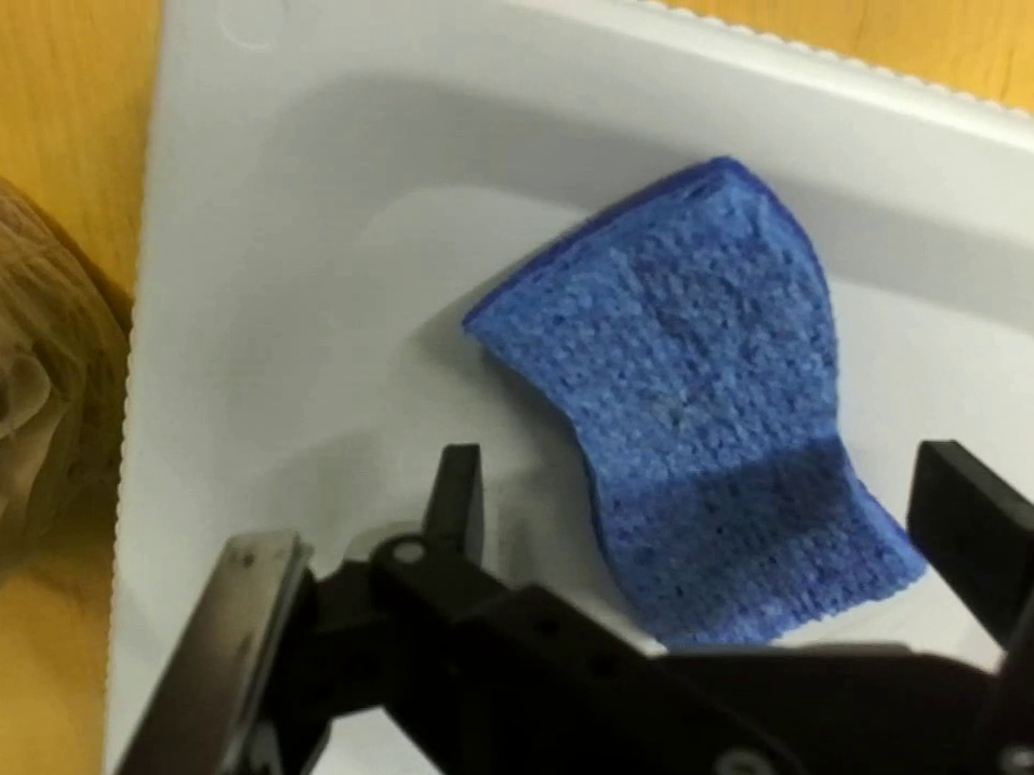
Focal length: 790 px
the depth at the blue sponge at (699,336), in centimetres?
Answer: 16.5 cm
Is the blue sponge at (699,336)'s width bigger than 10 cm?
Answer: no
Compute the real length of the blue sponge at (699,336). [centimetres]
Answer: 10.8 cm
